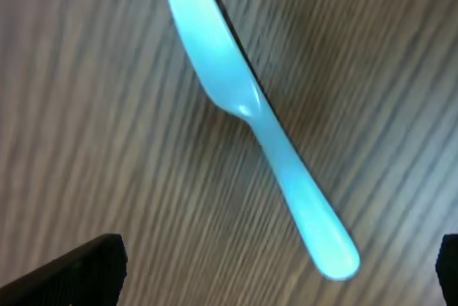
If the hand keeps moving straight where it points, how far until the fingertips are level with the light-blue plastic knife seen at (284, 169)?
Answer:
About 6.6 centimetres
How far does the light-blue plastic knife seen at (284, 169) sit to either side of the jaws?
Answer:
0.4 centimetres right
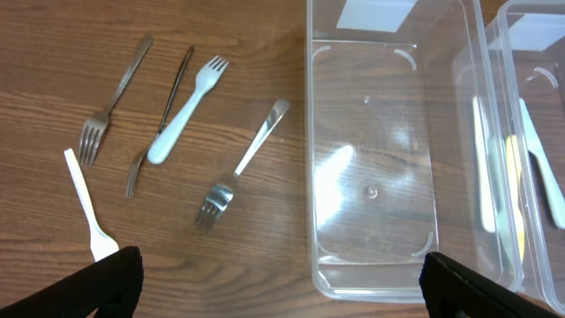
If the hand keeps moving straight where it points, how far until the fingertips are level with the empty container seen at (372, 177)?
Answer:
About 23.9 centimetres
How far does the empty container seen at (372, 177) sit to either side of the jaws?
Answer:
11.0 centimetres right
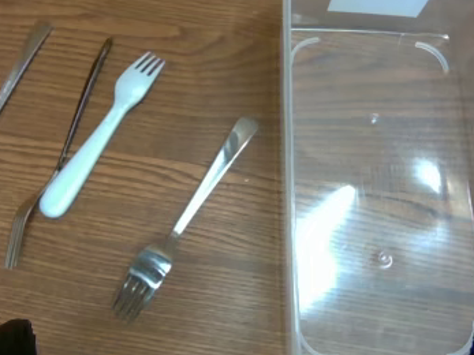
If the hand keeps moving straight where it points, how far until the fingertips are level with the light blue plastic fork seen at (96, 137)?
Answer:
About 26.6 centimetres
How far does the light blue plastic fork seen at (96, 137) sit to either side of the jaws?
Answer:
12.7 centimetres left
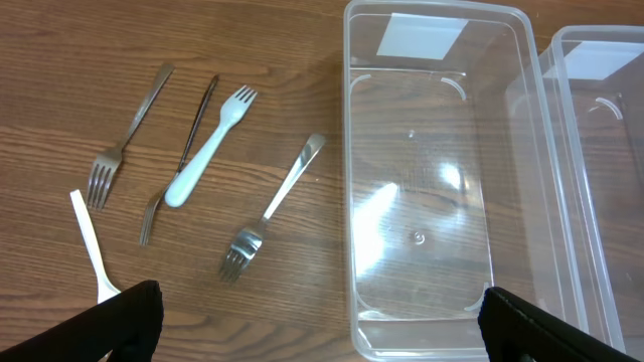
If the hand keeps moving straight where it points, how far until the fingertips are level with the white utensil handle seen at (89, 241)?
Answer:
About 19.3 centimetres
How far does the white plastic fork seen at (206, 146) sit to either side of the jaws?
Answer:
12.7 centimetres left
